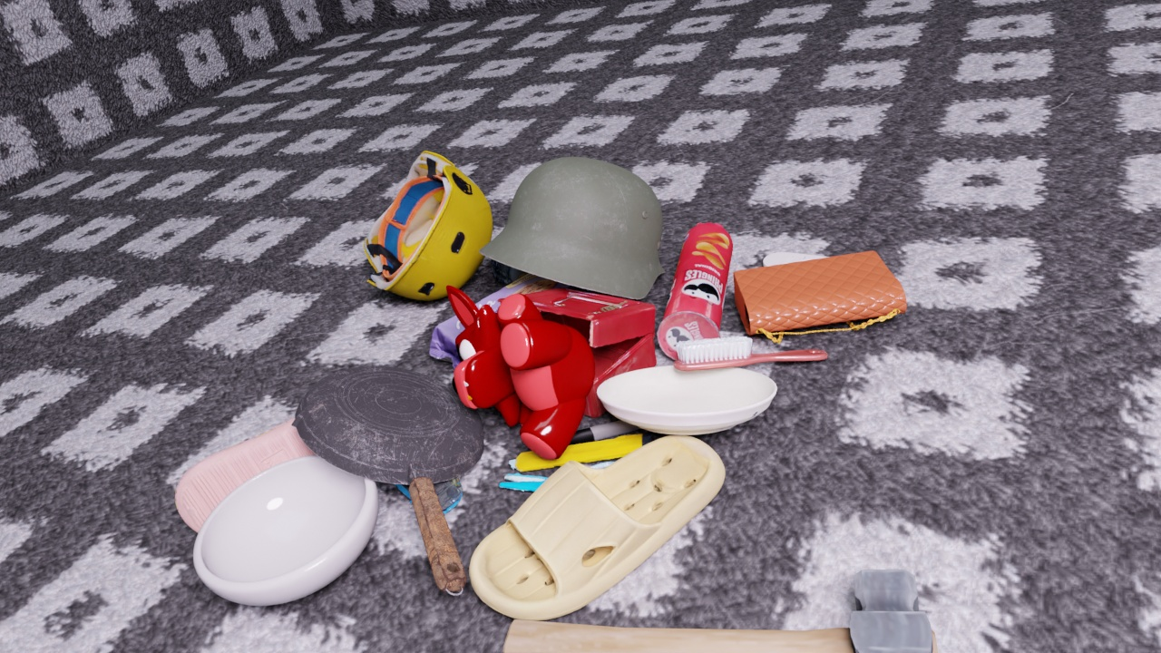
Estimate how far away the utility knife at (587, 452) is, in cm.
86.9
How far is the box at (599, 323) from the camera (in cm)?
98.1
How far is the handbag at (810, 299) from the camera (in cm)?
97.1
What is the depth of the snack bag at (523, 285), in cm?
108.1
